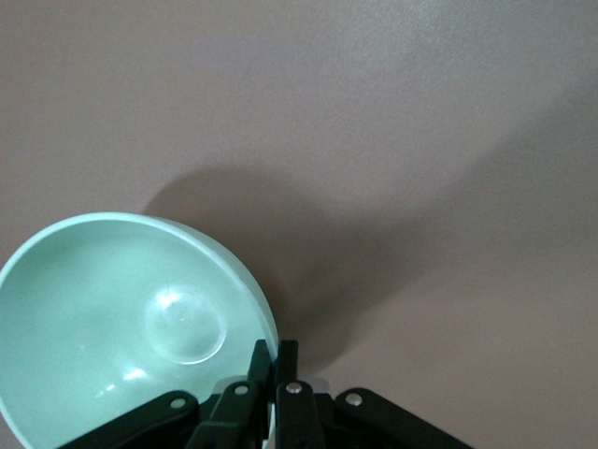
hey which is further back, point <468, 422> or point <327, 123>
point <468, 422>
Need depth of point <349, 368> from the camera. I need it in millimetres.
207 mm
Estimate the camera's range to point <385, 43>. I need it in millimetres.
166 mm
